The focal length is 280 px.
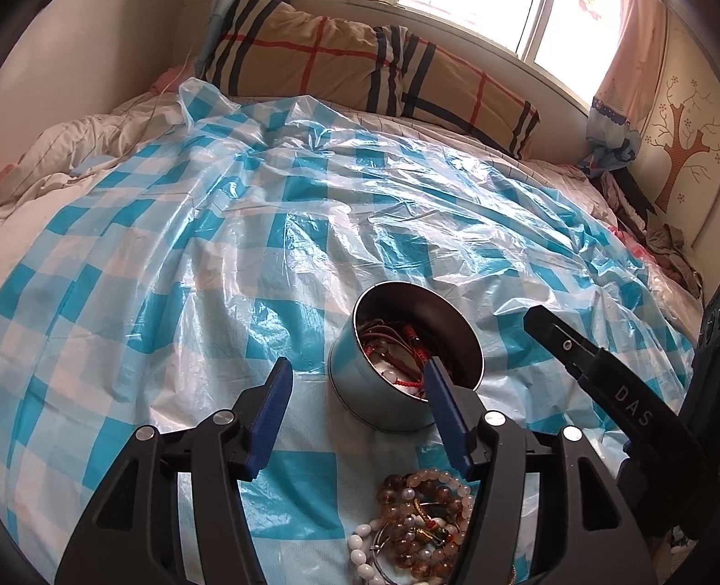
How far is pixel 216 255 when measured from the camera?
0.715 ft

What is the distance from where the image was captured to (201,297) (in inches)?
7.39

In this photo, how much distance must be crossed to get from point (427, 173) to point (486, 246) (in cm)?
25.1

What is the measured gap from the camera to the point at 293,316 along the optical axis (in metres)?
0.206

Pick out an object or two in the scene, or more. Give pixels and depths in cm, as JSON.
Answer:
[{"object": "round metal tin", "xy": [377, 397], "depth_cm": 15.3}, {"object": "plaid pillow", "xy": [358, 63], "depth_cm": 63.4}]

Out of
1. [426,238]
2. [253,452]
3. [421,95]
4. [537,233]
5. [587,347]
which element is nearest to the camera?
[253,452]

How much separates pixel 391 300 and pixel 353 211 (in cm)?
15.4

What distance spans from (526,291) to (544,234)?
248 millimetres

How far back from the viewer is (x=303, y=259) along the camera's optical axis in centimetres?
24.8

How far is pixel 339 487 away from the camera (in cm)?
13.4

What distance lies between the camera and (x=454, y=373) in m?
0.201

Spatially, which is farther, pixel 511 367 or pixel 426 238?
pixel 426 238

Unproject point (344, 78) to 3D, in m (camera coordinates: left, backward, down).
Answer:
(0.043, -0.655, -0.627)

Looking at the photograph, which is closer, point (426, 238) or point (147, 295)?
point (147, 295)

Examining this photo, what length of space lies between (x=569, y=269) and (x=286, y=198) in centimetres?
45.3

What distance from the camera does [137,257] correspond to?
19.1 centimetres

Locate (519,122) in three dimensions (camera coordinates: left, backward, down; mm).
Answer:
(-615, -811, -650)

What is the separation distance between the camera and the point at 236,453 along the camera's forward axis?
0.064 meters
